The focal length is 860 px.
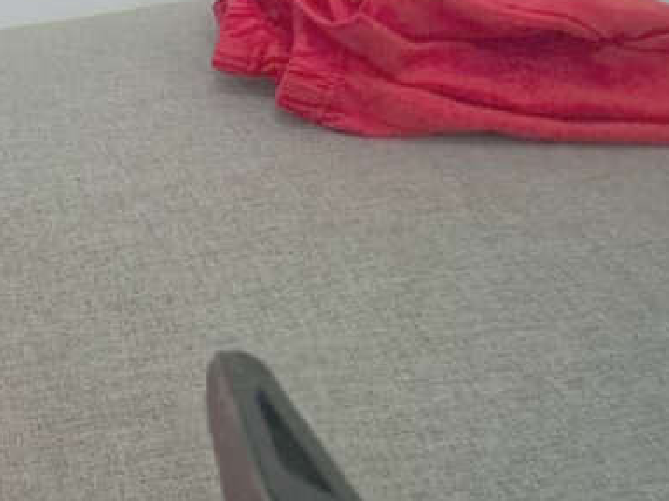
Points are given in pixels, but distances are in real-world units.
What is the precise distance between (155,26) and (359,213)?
181mm

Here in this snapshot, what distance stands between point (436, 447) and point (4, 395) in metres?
0.099

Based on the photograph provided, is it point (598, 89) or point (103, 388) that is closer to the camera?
point (103, 388)

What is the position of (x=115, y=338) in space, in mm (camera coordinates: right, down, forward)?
(-54, 22, 213)

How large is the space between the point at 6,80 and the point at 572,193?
211 mm

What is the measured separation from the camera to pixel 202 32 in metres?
0.386

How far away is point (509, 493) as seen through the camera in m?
0.196

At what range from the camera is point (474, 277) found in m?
0.250

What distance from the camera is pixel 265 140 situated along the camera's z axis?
0.986ft

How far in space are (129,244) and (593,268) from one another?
12.5 cm

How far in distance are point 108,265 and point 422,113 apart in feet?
0.389

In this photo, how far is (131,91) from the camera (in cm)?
32.8

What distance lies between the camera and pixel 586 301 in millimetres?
248

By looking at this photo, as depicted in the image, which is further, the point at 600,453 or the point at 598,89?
the point at 598,89

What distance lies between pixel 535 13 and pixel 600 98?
0.038 meters

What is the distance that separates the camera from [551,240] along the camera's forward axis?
268 mm

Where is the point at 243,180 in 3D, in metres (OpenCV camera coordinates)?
(-0.029, -0.023, 0.278)

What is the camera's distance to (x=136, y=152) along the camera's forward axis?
0.286 m

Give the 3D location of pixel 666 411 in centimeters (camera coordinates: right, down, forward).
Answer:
(7.2, 3.7, 22.1)

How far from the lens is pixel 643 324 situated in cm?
24.4
